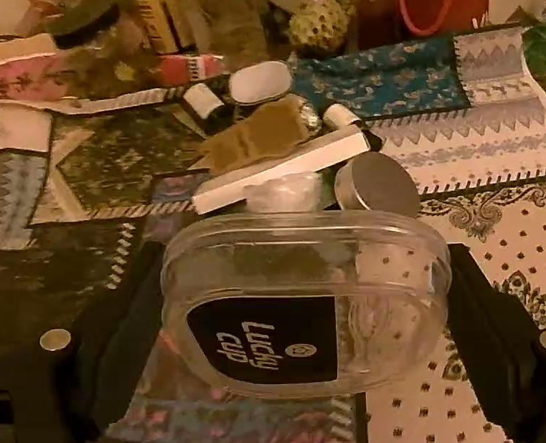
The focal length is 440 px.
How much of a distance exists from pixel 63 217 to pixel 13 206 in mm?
90

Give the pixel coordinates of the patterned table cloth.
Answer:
(529, 283)

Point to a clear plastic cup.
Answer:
(306, 297)

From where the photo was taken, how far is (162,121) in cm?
51.0

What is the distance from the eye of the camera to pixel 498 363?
2.99 inches

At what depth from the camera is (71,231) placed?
441mm

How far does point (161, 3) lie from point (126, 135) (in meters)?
0.180

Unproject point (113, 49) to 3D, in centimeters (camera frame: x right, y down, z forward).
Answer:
(-19.4, -19.8, 47.3)

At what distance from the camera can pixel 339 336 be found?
111mm

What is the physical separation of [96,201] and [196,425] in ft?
0.882

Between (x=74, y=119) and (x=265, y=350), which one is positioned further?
(x=74, y=119)

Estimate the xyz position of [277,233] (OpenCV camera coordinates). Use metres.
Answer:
(0.001, 0.003, 0.104)

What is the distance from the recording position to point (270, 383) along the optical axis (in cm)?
13.2

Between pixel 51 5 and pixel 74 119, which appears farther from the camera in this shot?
pixel 51 5

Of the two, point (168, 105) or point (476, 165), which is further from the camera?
point (168, 105)

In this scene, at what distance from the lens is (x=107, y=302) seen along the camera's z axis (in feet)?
0.297

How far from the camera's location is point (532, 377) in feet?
0.227

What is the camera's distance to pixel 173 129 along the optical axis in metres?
0.501

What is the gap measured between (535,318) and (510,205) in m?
0.107
